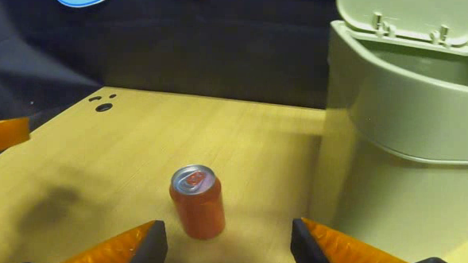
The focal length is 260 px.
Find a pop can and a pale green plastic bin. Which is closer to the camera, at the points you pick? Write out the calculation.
Pop can: pixel (195, 190), depth ~ 26.4 cm
Pale green plastic bin: pixel (435, 122), depth ~ 9.0 cm
Depths: 9.0 < 26.4
Answer: pale green plastic bin
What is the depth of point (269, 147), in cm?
50.6
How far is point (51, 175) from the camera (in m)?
0.428
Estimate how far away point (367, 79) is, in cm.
11.9
